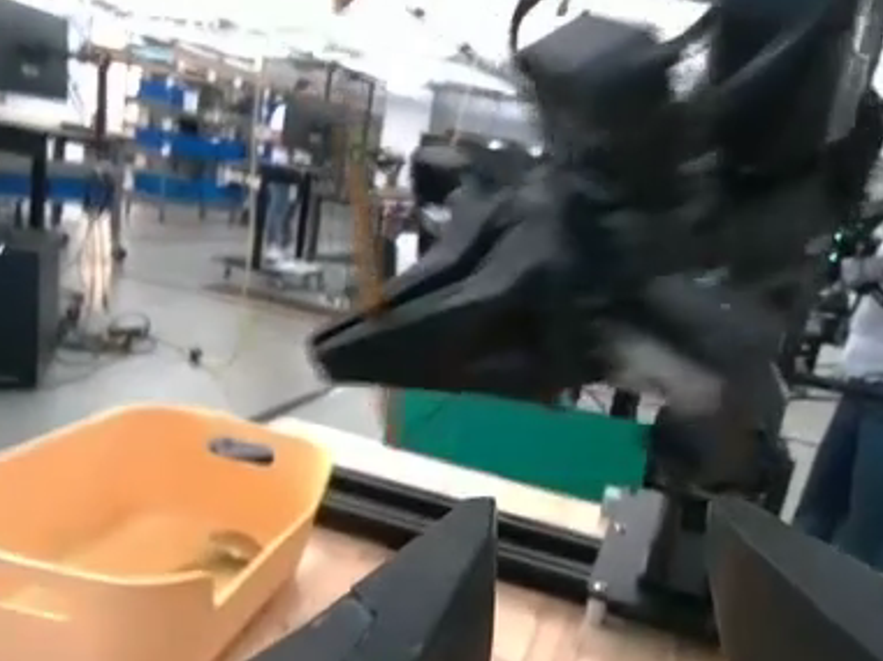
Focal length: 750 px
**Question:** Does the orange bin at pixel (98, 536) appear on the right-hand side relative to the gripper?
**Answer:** No.

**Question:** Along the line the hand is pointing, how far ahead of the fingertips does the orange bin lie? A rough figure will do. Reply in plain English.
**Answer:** Moving straight along its axis, the tool tip reaches the level of the orange bin after 300 mm.

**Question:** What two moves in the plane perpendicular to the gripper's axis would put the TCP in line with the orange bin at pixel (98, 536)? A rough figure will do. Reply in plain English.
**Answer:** The in-plane displacement from the gripper axis to the orange bin at pixel (98, 536) amounts to 280 mm left and 175 mm down.

